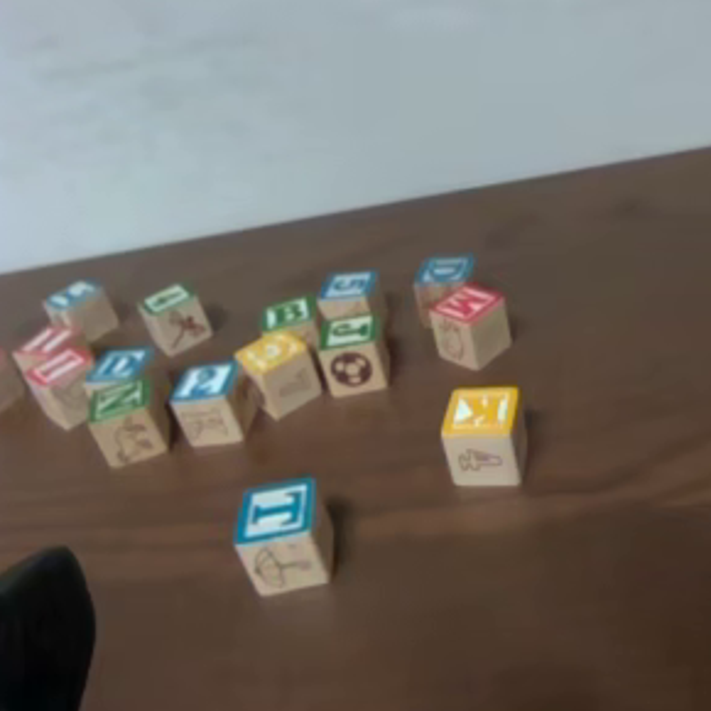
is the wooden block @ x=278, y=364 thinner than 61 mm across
yes
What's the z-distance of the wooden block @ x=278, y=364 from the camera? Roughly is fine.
The z-distance from the camera to the wooden block @ x=278, y=364 is 0.40 m.
